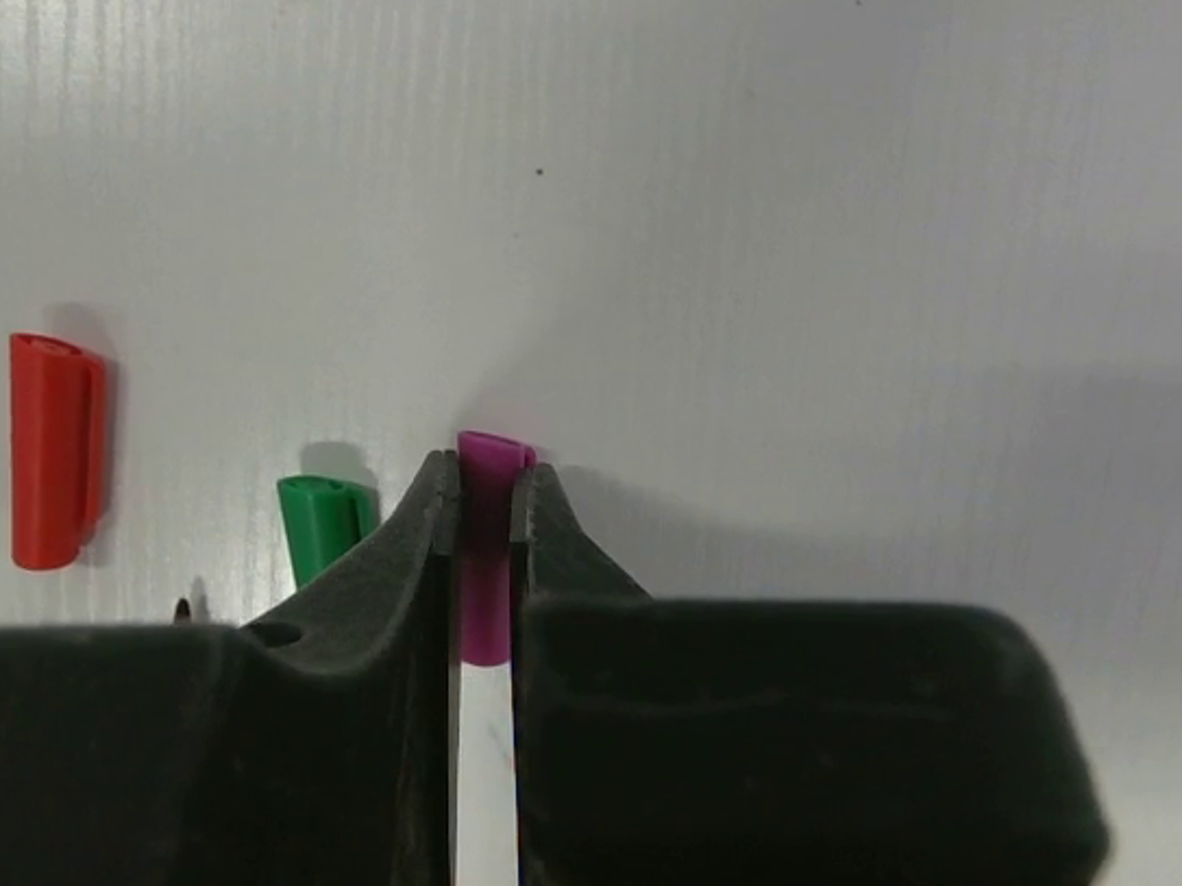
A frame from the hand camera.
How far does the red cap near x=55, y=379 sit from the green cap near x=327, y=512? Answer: Roughly 0.052 m.
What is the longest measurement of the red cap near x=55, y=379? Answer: 0.041 m.
